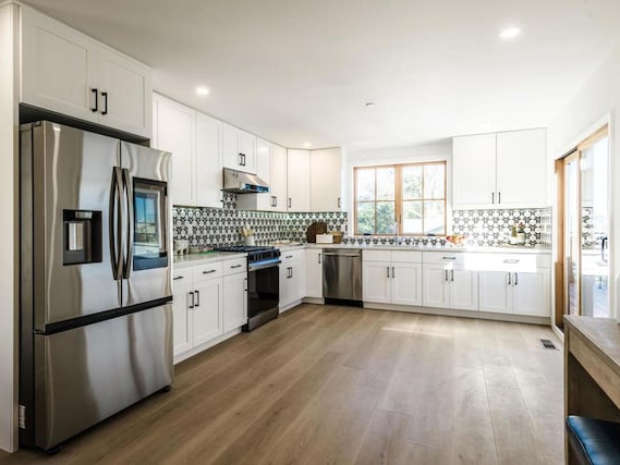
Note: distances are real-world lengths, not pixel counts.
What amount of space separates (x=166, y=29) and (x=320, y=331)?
3.20 metres

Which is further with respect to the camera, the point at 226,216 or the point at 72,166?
the point at 226,216

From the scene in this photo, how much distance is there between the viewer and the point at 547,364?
10.5 ft

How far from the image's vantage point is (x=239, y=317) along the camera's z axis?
395cm

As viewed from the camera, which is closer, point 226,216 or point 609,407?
point 609,407

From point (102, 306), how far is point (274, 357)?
1647 mm

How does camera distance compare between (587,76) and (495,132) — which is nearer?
(587,76)

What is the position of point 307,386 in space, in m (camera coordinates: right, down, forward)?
(-0.02, 1.16, 2.77)

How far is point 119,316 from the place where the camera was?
227 cm

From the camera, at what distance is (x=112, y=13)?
2086 mm

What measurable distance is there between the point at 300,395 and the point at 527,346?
2449mm

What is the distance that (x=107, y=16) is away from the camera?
6.94ft

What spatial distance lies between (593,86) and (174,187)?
12.1ft

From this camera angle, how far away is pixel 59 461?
1875 millimetres

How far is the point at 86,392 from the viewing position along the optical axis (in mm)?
2075

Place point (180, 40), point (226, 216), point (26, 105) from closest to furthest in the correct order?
point (26, 105) < point (180, 40) < point (226, 216)

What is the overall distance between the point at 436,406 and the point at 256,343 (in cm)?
187

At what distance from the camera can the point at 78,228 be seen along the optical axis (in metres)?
2.06

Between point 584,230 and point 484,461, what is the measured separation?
252cm

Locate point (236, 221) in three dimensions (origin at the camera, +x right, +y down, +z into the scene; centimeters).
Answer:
(-99, -15, 493)

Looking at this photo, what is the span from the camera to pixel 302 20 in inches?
86.9

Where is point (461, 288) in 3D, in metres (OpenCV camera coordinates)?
(1.94, 0.71, 4.75)

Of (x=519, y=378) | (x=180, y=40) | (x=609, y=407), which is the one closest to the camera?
(x=609, y=407)
